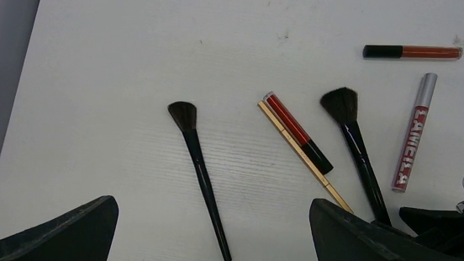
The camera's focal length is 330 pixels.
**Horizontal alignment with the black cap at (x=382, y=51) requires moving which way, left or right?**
Right

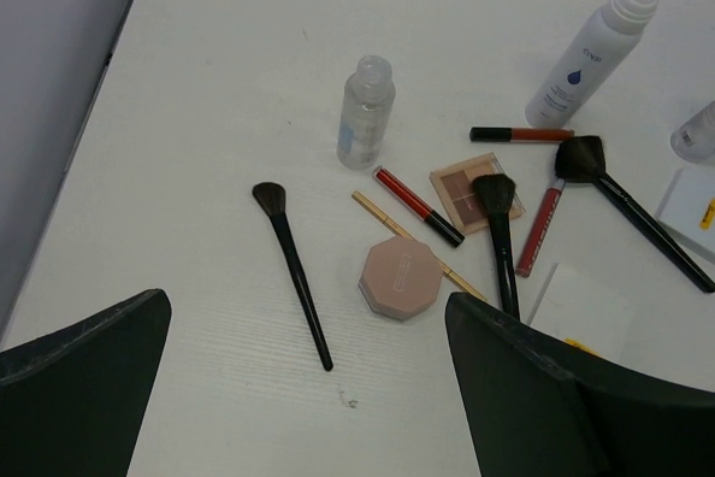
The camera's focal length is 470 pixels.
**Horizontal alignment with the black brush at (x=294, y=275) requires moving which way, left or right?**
Left

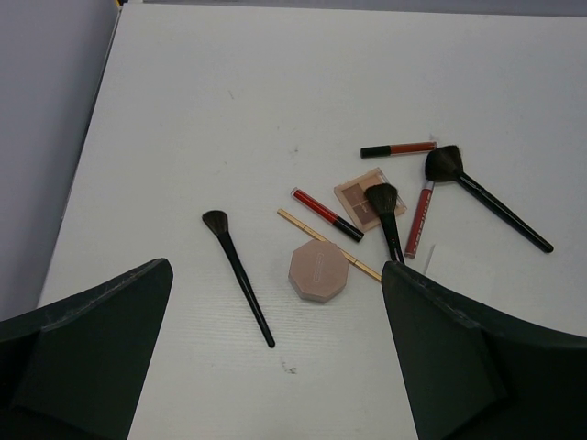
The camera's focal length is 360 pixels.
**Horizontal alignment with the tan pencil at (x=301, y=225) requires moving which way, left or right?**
Right

